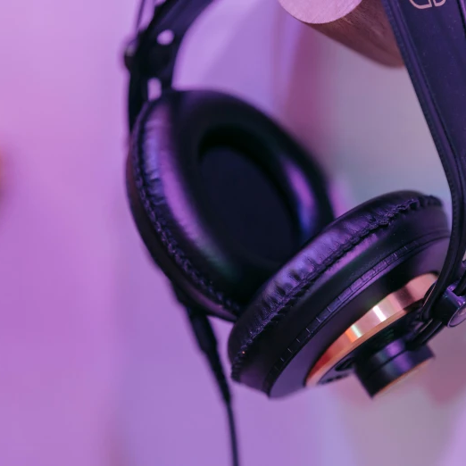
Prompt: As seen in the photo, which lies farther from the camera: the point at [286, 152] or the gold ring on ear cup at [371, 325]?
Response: The point at [286, 152]

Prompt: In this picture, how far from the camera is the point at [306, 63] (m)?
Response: Around 0.381 m

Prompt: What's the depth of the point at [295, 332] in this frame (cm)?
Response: Around 27.4 cm

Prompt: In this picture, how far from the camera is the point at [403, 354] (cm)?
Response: Around 29.6 cm

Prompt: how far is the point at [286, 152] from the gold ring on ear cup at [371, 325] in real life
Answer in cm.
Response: Around 13.9 cm

